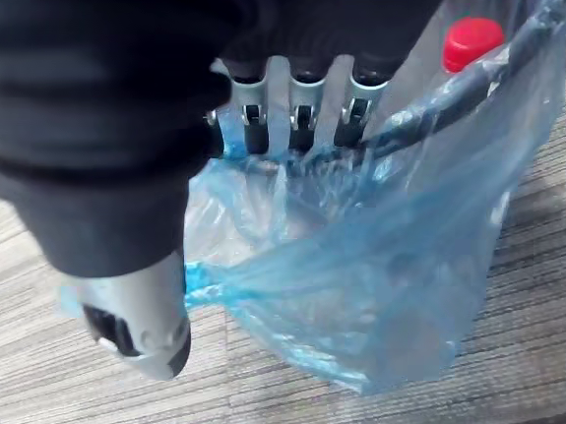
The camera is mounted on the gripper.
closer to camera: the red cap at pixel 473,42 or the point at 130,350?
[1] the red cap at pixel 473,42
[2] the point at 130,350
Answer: 2
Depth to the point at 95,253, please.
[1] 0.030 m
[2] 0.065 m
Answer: 2
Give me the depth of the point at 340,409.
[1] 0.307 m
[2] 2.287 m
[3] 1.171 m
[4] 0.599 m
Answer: 1
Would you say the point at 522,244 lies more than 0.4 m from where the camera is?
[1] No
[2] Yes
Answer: 1
